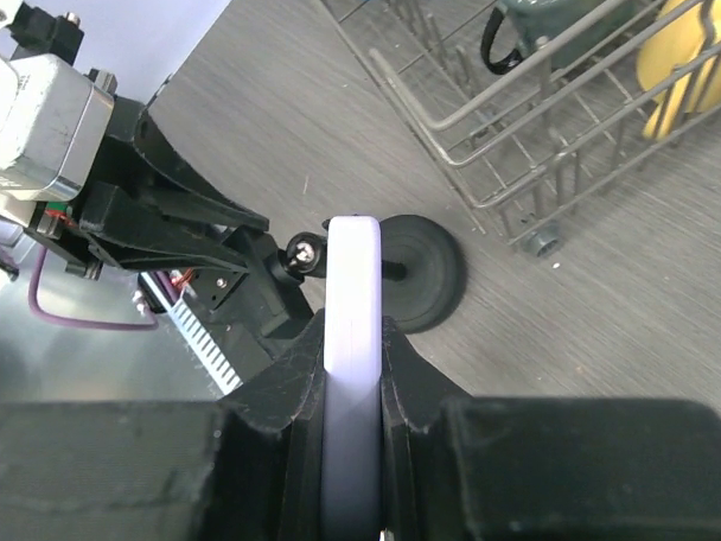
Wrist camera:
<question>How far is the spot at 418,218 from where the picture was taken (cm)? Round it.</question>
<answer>about 44cm</answer>
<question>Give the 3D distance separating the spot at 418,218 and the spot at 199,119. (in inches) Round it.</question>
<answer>about 14in</answer>
